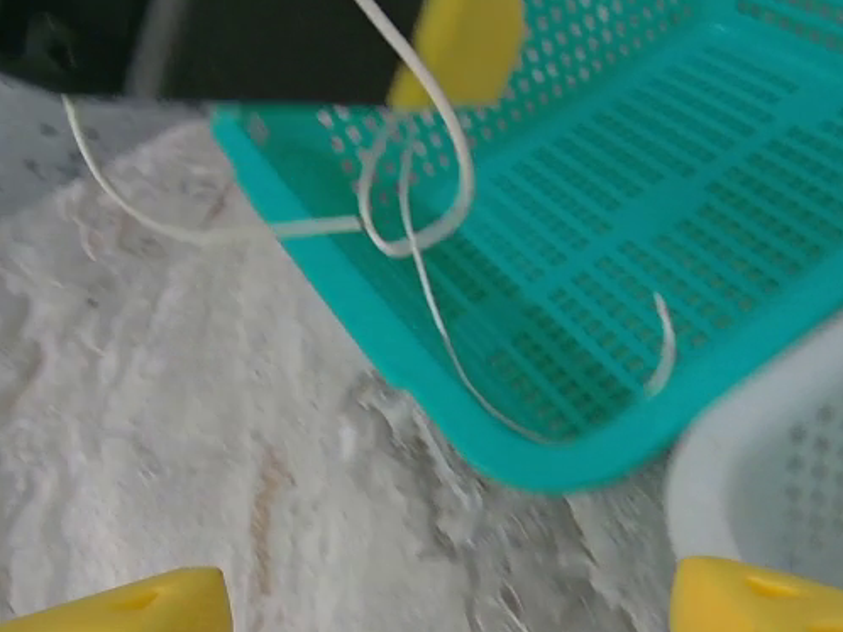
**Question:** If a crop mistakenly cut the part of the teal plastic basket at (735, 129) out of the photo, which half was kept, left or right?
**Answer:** left

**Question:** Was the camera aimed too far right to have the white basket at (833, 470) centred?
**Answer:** no

